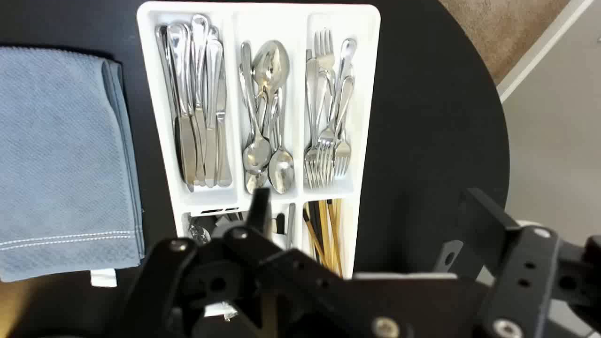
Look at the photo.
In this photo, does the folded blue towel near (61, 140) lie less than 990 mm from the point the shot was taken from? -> Yes.
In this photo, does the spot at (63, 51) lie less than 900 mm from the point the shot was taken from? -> Yes.
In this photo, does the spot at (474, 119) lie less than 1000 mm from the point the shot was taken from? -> Yes.
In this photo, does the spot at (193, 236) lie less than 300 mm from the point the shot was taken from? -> No.
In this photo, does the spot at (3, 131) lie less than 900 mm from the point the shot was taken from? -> Yes.
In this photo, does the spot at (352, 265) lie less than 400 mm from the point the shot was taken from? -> No.
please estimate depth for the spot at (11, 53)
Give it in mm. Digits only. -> 406
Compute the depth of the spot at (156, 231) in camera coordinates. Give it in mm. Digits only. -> 561
